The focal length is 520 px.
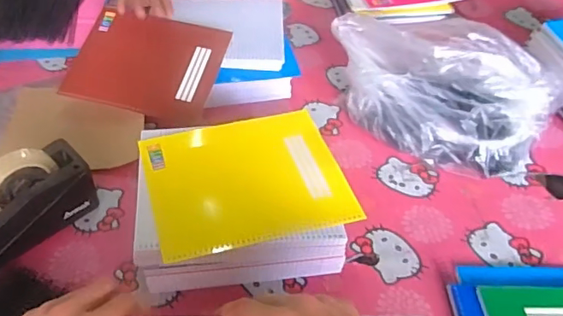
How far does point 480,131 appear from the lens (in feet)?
2.714

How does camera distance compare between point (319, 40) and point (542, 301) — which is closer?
point (542, 301)

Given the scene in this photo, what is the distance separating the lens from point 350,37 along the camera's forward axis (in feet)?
2.952

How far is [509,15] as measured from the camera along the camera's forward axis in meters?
1.174

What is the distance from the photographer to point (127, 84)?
0.847m

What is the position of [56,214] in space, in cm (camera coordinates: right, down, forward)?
(-30.8, 7.9, 68.4)

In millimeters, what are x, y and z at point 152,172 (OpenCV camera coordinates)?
(-171, 19, 676)

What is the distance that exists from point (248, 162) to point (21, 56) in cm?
58.8

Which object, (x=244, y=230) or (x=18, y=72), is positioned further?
(x=18, y=72)

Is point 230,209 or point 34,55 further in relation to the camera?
point 34,55

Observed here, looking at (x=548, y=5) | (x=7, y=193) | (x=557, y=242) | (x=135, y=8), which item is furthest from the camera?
(x=548, y=5)

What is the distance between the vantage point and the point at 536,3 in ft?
3.861

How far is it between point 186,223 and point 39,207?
204mm

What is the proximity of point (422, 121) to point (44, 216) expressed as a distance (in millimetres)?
576

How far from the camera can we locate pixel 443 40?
0.874 meters

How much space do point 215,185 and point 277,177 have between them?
0.272 ft

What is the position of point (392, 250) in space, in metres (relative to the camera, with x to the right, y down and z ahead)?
(0.146, 0.125, 0.744)

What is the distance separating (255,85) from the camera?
874mm

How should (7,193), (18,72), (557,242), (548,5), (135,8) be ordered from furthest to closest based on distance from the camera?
(548,5) > (18,72) > (135,8) > (557,242) > (7,193)

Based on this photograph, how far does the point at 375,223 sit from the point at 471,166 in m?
0.182

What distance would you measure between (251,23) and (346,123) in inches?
9.65

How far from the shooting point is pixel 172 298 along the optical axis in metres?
0.661

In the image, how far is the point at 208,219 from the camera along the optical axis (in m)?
0.645
